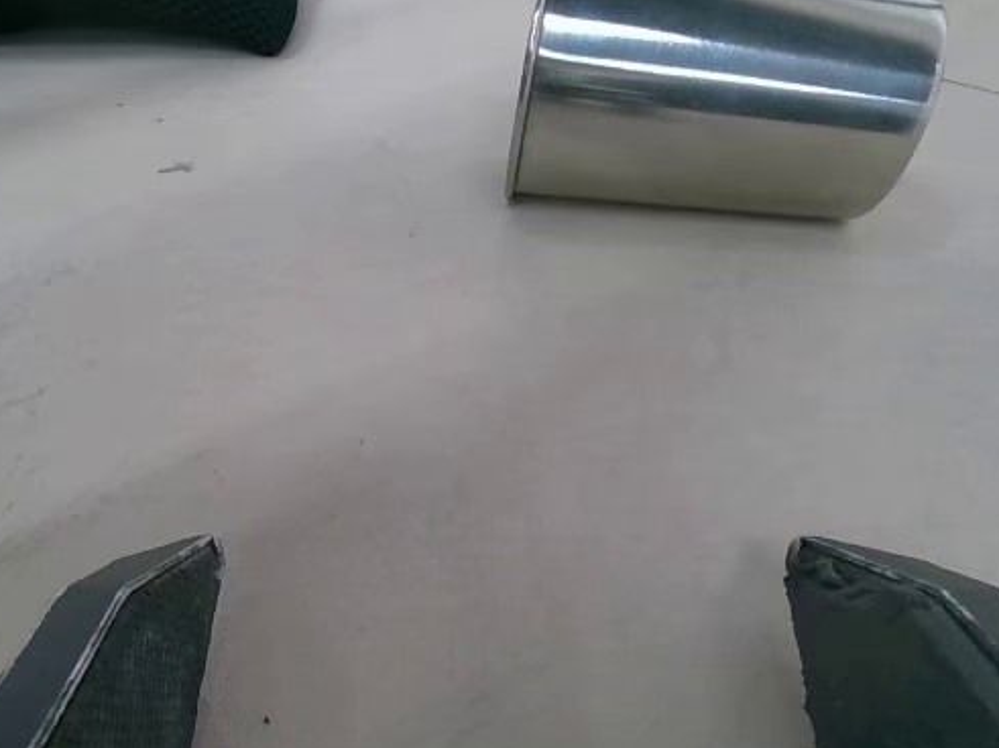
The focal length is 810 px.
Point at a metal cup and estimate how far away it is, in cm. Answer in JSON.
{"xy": [766, 104], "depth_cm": 16.4}
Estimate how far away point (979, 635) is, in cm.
6.8
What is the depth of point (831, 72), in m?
0.162
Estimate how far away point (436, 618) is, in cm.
10.6
